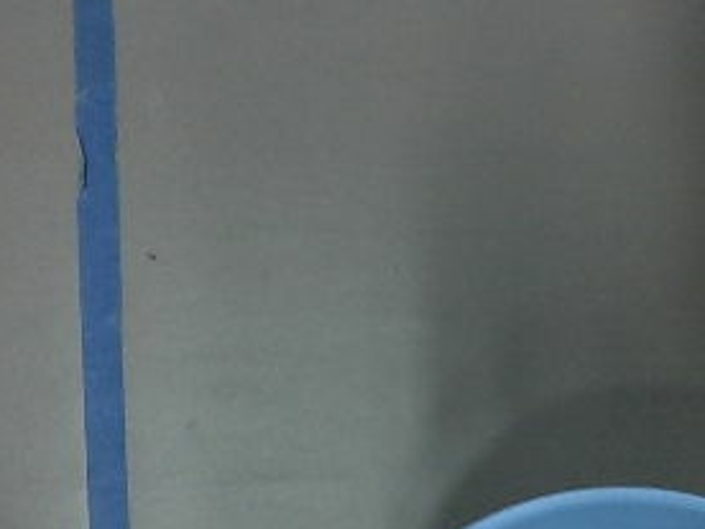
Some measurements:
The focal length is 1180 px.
In the real scene, the point at (x=346, y=351) and the point at (x=85, y=476) are separated by 0.074 meters, point to point.
The vector from the point at (x=269, y=233) to the point at (x=576, y=486) has a length of 0.101 meters.
Measured in 3D, the distance from the point at (x=348, y=410) to the point at (x=703, y=1) is 0.135 meters.
The point at (x=366, y=19) has a depth from the camera of 0.303 meters.
From where the picture was taken, the point at (x=576, y=486) is about 0.295 meters away.
The camera sees the point at (x=269, y=233) at a depth of 0.305 meters.
Along the camera's viewing axis, the point at (x=703, y=1) is 0.293 meters out.
